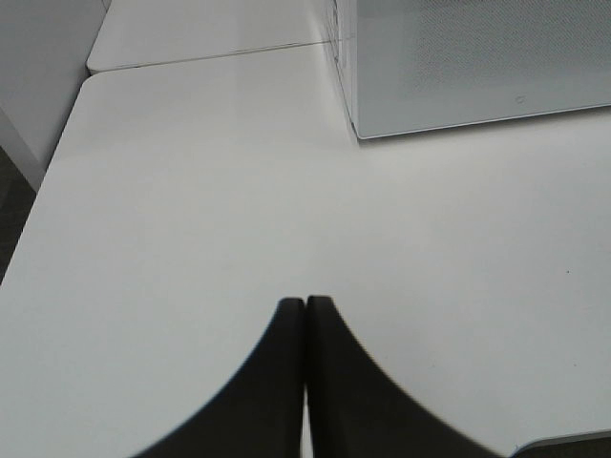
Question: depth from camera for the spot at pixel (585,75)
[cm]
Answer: about 49.3 cm

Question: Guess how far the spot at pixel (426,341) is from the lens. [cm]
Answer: about 37.9 cm

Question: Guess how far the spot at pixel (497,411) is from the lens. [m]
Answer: about 0.338 m

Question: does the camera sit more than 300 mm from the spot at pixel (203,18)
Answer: yes

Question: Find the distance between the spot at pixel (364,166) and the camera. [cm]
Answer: about 52.2 cm

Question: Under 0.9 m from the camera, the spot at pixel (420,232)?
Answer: yes

